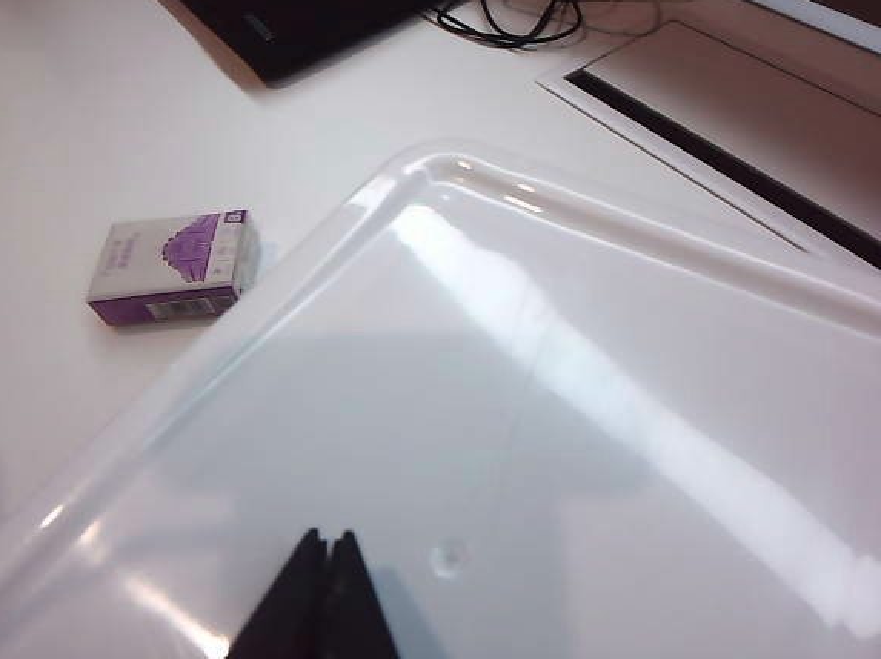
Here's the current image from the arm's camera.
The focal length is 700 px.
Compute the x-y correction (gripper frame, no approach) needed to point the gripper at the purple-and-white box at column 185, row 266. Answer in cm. 10.0 cm left, 8.9 cm down
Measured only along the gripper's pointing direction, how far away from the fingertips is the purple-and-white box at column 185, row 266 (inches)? Around 9.2 in
